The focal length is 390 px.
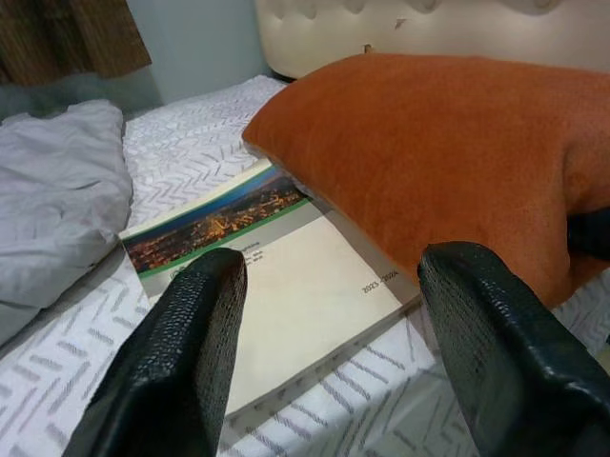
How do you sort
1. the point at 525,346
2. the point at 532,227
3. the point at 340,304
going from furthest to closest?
the point at 340,304 → the point at 532,227 → the point at 525,346

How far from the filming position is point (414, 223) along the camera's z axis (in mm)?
266

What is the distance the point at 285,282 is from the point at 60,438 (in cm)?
18.3

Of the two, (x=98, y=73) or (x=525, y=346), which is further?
(x=98, y=73)

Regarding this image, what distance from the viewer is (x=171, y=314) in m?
0.067

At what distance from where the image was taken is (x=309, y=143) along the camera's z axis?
414 mm

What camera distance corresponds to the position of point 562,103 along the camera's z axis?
0.244m

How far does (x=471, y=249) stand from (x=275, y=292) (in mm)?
244

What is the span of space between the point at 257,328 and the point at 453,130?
0.203 metres

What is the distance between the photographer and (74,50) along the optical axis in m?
0.857

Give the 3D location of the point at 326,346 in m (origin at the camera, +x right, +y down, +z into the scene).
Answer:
(0.013, 0.081, 0.267)

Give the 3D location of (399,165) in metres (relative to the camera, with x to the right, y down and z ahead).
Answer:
(0.070, -0.048, 0.295)

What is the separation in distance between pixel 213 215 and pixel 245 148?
22.6cm

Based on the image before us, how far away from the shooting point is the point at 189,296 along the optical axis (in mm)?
72

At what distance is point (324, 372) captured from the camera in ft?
0.859

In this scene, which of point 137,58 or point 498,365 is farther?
point 137,58

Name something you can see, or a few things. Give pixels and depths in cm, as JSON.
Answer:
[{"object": "book", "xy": [287, 287], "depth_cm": 32.3}]

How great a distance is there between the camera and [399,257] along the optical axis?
0.901 feet
